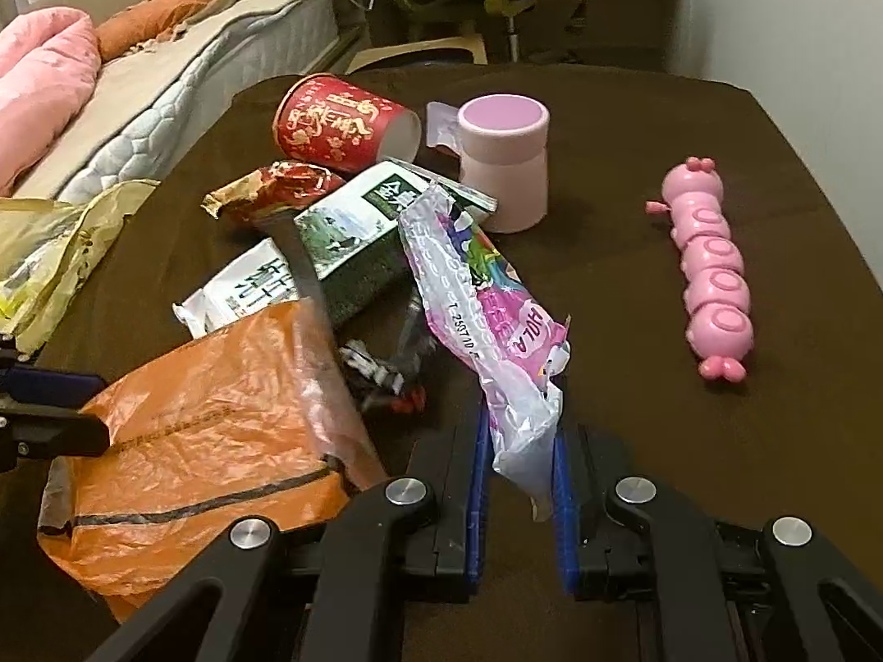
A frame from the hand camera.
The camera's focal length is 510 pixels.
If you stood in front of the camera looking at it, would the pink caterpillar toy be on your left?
Yes
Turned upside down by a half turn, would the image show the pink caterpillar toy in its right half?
No
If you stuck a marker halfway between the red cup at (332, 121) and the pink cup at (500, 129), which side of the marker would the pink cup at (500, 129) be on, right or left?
Right
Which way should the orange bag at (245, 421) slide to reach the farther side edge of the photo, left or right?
Right
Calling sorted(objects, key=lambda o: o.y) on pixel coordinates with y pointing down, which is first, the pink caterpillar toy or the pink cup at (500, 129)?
The pink cup
